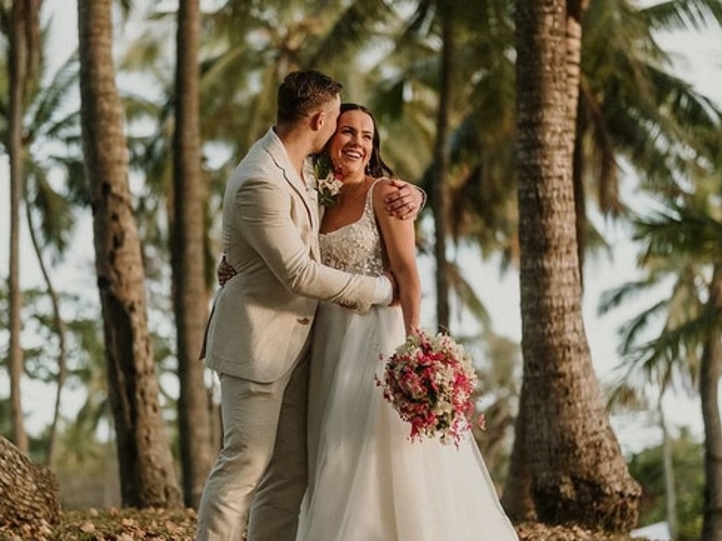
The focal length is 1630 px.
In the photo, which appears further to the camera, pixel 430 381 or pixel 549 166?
pixel 549 166

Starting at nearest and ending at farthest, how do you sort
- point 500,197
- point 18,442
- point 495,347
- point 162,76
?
point 18,442
point 500,197
point 162,76
point 495,347

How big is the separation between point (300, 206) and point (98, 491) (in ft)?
159

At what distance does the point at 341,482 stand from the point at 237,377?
0.66m

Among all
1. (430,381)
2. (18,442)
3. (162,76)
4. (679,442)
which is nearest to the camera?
(430,381)

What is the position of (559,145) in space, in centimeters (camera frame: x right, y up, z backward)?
(162, 101, -1328)

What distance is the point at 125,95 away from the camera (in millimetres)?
39407

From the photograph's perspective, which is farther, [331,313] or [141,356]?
[141,356]

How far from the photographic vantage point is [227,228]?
708 centimetres

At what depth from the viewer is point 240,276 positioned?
7051mm

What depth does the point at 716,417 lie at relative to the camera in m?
25.8

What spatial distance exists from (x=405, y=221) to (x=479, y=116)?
2154 cm

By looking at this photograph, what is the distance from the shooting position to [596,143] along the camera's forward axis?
25.9 meters

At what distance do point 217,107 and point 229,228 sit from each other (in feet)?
92.5

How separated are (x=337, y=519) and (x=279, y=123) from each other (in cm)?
175

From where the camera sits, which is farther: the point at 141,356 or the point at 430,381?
the point at 141,356

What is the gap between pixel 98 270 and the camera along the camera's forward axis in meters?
13.7

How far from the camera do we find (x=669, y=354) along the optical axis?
938 inches

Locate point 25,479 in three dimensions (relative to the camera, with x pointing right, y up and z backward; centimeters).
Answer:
(-189, -118, -916)

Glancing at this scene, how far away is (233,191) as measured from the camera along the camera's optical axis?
6945 mm

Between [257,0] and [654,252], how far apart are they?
8201mm

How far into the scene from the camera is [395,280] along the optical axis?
7.37m

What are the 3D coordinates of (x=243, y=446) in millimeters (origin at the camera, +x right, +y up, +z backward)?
(-494, -744, -6856)
